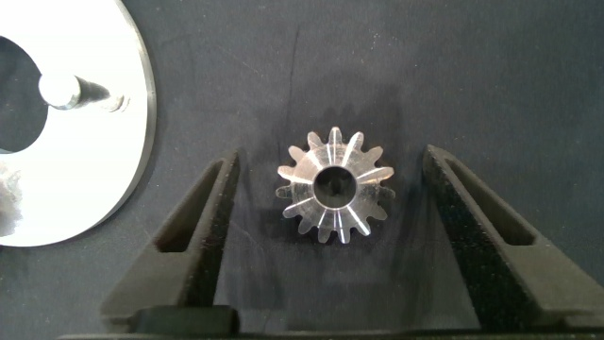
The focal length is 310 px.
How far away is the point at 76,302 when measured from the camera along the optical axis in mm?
156

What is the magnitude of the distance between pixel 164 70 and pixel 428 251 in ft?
0.459

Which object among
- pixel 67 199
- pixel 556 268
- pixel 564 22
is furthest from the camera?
pixel 67 199

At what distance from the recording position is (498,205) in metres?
0.089

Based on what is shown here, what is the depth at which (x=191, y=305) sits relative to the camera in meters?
0.068

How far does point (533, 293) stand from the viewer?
0.212 ft

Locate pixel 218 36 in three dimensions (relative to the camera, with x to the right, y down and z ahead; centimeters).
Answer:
(-3.7, -5.6, 12.8)

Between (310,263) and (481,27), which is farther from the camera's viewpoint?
(310,263)

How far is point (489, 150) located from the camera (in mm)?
125

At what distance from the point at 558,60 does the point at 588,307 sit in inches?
3.86

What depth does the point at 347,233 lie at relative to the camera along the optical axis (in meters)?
0.114

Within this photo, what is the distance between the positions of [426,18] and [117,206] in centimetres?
15.5

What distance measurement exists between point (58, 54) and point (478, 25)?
0.171m

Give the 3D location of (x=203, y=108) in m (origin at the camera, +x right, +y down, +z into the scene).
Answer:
(-0.045, -0.027, 0.133)

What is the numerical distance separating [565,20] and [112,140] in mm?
188

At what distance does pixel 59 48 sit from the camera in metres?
0.127

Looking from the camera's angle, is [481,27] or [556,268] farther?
[481,27]

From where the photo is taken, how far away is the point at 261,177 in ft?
0.445

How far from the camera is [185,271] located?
71 mm

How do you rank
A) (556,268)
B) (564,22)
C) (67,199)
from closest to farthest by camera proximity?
1. (556,268)
2. (564,22)
3. (67,199)

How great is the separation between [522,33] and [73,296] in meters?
0.237

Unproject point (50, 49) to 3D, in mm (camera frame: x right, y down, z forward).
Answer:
(-107, -51, 127)

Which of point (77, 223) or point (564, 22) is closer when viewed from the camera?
point (564, 22)
